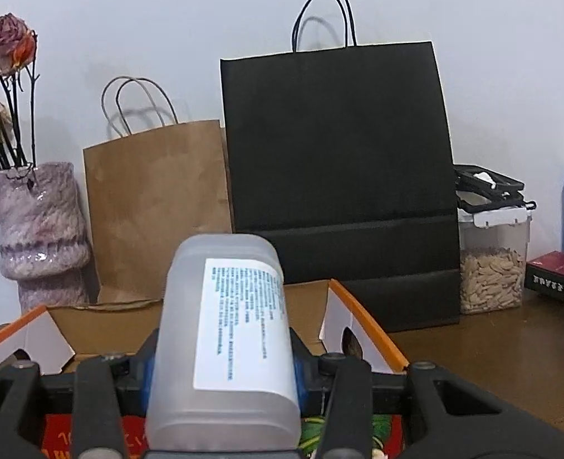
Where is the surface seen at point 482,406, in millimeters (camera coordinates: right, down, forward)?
(43, 36, 73)

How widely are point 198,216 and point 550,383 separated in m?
0.428

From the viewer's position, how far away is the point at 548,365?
1.029 feet

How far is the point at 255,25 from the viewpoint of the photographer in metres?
0.539

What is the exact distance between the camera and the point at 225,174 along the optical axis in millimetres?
510

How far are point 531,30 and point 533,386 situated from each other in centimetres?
54.0

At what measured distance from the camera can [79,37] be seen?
546mm

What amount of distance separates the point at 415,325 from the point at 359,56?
1.022ft

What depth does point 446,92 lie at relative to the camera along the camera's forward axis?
1.784 ft

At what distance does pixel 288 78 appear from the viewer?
1.471ft

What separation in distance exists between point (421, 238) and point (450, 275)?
0.057 metres

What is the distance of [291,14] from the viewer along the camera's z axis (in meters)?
0.535

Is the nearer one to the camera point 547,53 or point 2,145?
point 2,145

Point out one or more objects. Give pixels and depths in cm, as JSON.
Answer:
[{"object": "translucent labelled bottle", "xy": [223, 339], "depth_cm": 9.9}]

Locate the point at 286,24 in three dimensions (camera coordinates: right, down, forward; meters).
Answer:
(0.014, -0.289, 0.537)

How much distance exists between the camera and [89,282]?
57.1cm

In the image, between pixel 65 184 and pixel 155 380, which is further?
pixel 65 184

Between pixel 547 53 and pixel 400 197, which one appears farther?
pixel 547 53
